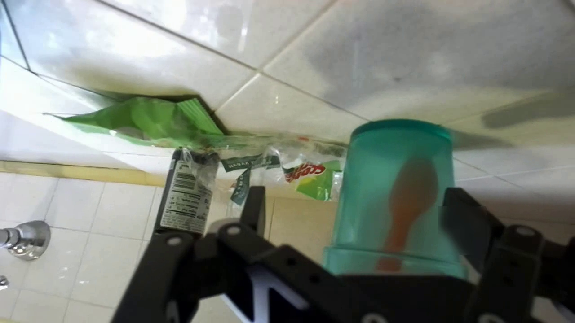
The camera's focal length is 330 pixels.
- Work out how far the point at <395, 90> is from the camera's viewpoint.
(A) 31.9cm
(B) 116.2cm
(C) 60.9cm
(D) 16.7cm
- D
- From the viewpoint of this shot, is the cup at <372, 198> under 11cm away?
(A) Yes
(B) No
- B
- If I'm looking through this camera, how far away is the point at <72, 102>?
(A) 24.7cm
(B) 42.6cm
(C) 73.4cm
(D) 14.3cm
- A
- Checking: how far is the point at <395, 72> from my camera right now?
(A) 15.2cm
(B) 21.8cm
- A
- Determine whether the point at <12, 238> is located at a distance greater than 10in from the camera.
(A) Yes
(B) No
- A
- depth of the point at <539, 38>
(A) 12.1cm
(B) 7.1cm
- A
